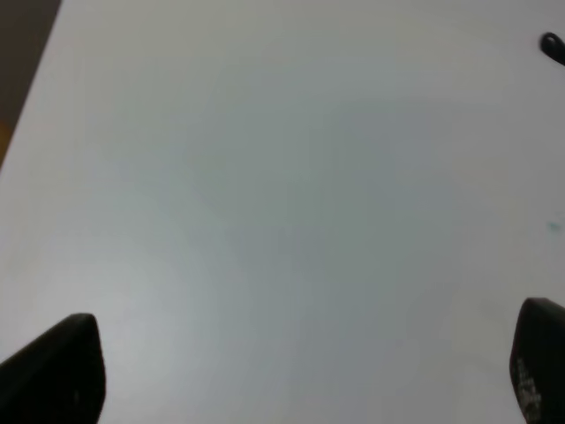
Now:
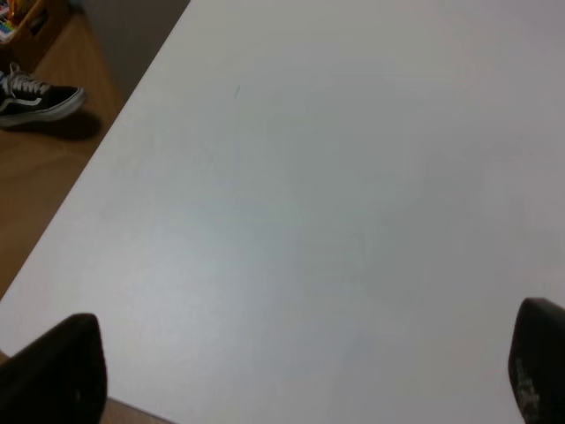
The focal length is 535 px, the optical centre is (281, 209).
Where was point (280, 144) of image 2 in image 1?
[178, 159]
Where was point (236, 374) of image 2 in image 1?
[180, 404]
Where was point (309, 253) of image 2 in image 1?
[230, 263]
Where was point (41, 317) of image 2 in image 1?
out of view
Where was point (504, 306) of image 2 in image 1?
[424, 270]
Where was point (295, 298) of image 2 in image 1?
[224, 311]
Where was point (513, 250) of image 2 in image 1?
[421, 214]
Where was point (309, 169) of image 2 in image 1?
[213, 178]
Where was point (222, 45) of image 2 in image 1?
[98, 69]
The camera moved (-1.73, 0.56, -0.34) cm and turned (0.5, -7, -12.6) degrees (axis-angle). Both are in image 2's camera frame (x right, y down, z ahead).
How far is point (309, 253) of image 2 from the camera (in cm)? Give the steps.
Match in image 1: (230, 263)
Lens distortion: small
With the camera's turn undone = (230, 263) rotated by (-0.5, 7, 12.6) degrees = (284, 262)
Shift in x = 284 − 309 = -25 px
Pixels from centre = 284 − 281 = 3 px
Depth = (focal length × move right − pixels from centre × move ahead) / shift = (535 × (-1.73) − 3 × (-0.34)) / (-25) = (-925.55 − (-1.02)) / (-25) = -924.53 / (-25) = 37.0 cm
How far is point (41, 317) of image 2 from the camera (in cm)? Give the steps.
Match in image 1: out of view, so can't triangulate
Depth by eye ≈ 35.3 cm
